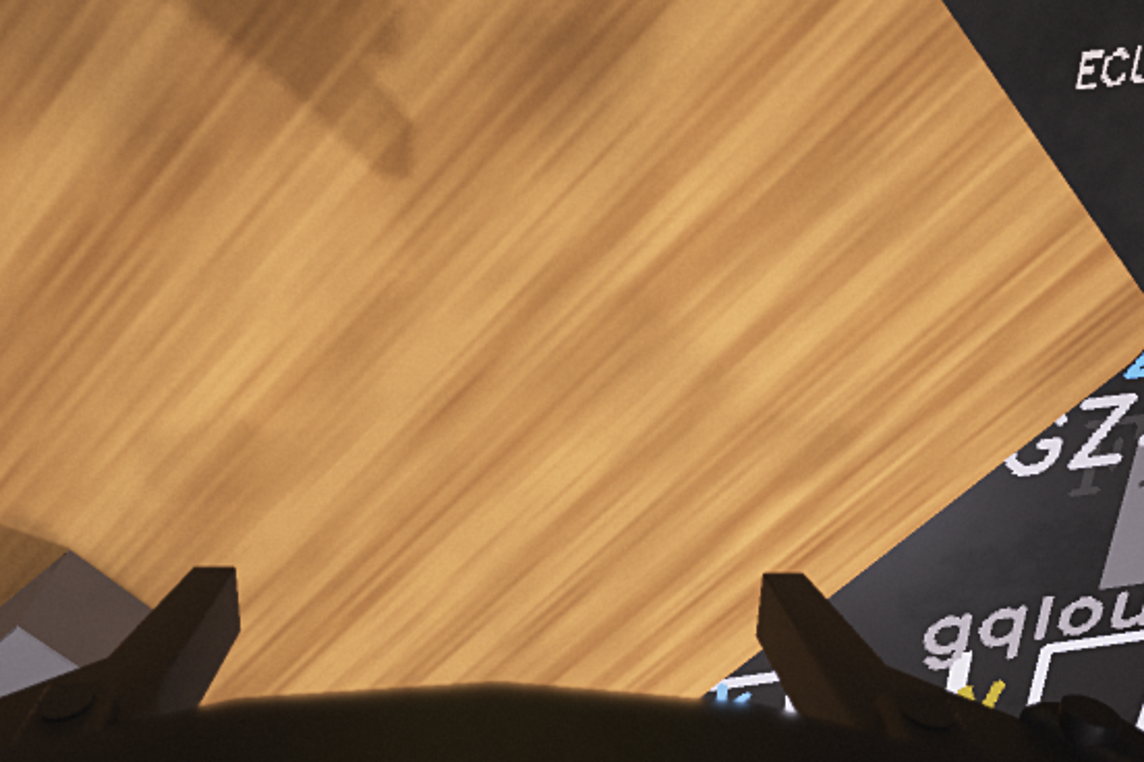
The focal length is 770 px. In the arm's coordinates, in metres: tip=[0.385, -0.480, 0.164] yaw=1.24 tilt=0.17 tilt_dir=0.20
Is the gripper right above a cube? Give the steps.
Cube: at (46, 632)
Spot straight below the gripper: (471, 363)
Error right in the image ≈ -0.091 m
Error up in the image ≈ -0.049 m
Image right, in the arm's axes = (cos(yaw), sin(yaw)) = (cos(1.24), sin(1.24)) = (0.325, 0.946)
Image up, in the arm's axes = (-sin(yaw), cos(yaw)) = (-0.946, 0.325)
Move = error right × image right + error up × image up = -0.091 × (0.325, 0.946) + (-0.049) × (-0.946, 0.325) = (0.017, -0.102) m
Goal = tip + move = (0.385, -0.480) + (0.017, -0.102) = (0.402, -0.582) m
Length of the move = √(0.017² + (-0.102)²) = 0.103 m
Lined up (within 0.02 m)? 0.103 ≥ 0.02, so no
